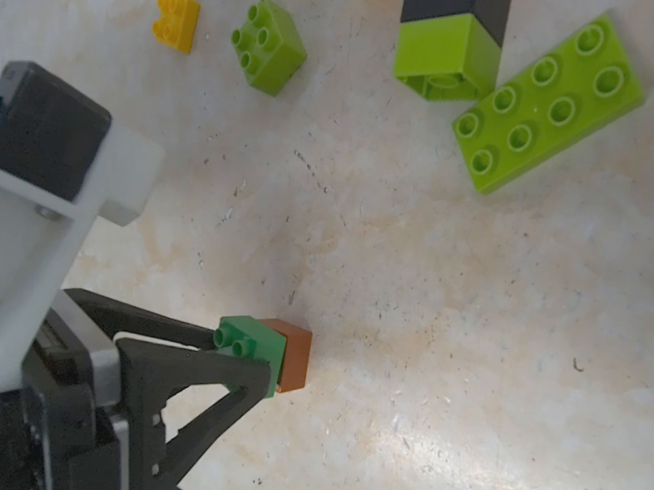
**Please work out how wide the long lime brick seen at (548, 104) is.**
33 mm

